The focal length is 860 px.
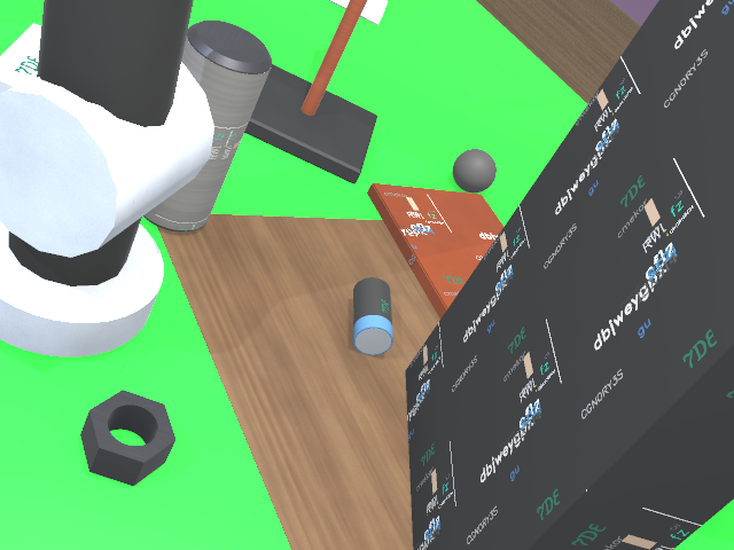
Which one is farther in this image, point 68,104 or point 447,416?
point 447,416

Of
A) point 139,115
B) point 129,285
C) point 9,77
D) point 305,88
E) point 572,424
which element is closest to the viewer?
point 572,424

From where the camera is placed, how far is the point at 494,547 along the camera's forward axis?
0.385 meters

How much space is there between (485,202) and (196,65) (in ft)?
1.125

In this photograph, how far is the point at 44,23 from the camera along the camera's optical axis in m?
0.384

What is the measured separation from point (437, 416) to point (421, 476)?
3.5 cm

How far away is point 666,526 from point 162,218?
0.360m

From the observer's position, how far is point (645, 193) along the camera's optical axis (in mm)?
366

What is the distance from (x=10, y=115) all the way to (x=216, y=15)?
48.5cm

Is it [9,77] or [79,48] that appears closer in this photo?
[79,48]

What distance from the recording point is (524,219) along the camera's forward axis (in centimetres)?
47.2

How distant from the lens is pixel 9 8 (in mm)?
688

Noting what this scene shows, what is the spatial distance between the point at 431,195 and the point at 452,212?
0.078ft

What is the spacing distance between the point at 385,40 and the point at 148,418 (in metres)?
0.646

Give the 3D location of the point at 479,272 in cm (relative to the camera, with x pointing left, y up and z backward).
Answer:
(-6.7, 0.2, -50.7)

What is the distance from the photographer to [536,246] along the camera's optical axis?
0.447m

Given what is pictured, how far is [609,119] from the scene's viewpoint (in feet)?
1.371

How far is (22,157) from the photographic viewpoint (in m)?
0.395

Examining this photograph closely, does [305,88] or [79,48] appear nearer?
[79,48]

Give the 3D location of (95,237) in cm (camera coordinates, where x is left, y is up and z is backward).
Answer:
(12.7, 1.7, -40.2)

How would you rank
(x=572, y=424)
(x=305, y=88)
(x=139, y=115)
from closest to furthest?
1. (x=572, y=424)
2. (x=139, y=115)
3. (x=305, y=88)

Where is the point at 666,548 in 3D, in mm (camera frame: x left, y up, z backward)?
(-125, -114, -358)

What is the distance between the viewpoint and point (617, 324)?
35.2 cm
